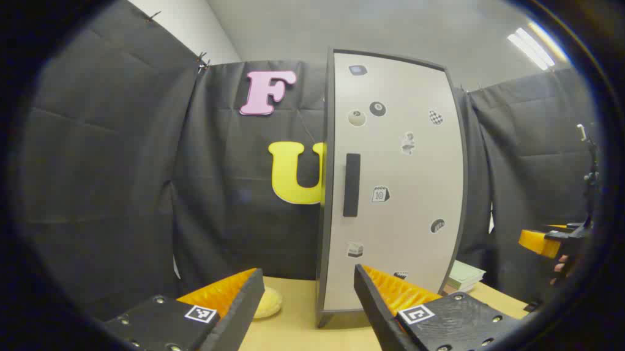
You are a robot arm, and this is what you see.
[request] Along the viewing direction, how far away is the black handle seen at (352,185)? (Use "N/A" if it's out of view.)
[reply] 400 millimeters or so.
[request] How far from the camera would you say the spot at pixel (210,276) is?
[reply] Depth: 797 millimeters.
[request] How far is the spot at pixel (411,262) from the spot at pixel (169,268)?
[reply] Around 1029 millimeters, point to point.
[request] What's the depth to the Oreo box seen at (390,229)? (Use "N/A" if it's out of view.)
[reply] N/A
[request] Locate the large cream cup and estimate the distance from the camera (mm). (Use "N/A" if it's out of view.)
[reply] N/A
